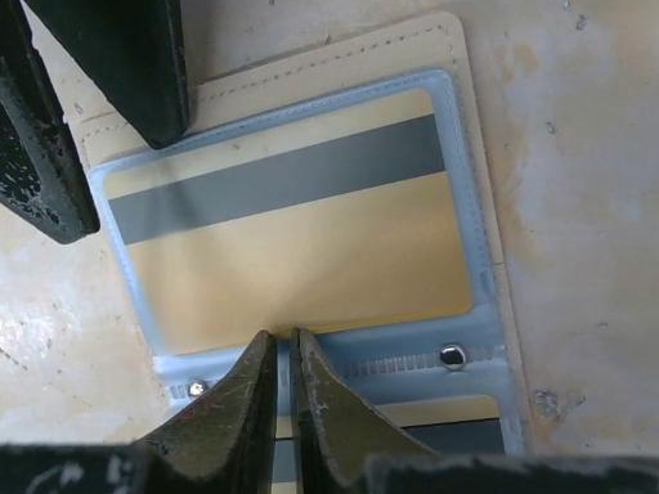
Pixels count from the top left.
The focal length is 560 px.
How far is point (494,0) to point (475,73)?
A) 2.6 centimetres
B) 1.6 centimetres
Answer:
B) 1.6 centimetres
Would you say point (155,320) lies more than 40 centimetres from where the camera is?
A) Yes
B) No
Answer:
B) No
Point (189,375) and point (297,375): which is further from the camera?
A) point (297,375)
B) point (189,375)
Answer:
B) point (189,375)
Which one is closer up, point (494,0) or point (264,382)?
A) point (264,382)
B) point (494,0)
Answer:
A) point (264,382)
